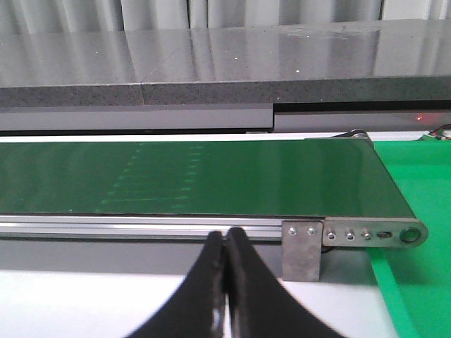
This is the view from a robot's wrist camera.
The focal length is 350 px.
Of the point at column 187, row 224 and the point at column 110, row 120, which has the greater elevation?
the point at column 187, row 224
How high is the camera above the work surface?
26 cm
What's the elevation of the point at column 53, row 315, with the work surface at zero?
0 cm
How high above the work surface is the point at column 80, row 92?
8 cm
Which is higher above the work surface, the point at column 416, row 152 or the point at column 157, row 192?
the point at column 157, row 192
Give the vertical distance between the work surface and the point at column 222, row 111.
4 cm
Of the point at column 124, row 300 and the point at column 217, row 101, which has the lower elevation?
the point at column 124, row 300
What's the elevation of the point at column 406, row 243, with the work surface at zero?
5 cm
